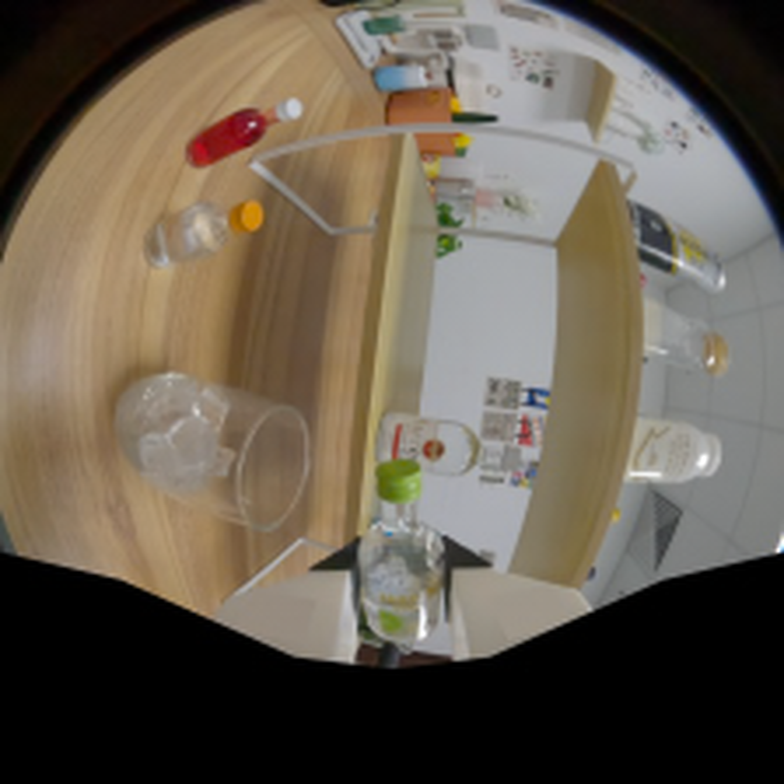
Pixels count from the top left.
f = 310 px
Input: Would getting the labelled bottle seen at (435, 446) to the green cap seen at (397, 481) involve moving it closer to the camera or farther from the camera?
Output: closer
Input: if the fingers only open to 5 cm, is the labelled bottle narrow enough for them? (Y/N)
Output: Y
